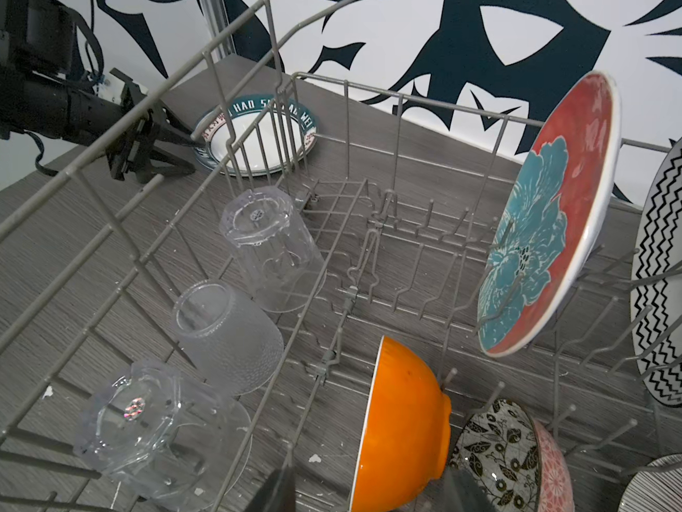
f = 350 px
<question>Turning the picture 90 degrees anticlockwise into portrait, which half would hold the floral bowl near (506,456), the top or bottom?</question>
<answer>Top</answer>
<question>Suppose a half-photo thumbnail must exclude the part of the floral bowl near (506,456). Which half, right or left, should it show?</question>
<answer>Left</answer>
